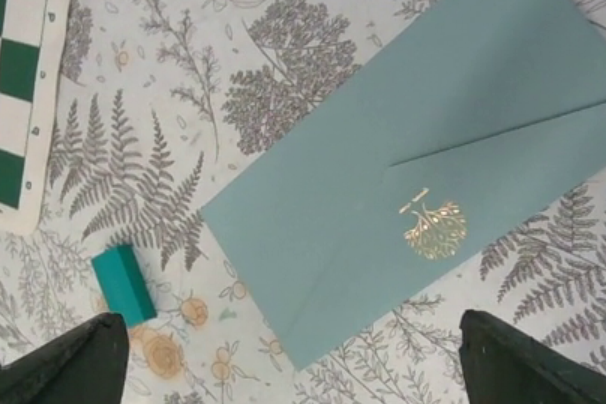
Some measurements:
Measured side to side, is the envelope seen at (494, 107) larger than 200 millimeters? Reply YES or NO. NO.
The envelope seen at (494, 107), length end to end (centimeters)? Estimated 22.0 centimeters.
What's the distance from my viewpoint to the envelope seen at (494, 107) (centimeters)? Depth: 30.7 centimeters.
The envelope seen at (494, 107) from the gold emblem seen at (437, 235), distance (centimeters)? Close to 6.7 centimeters.
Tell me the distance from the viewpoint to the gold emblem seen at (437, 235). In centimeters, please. Looks like 32.5 centimeters.
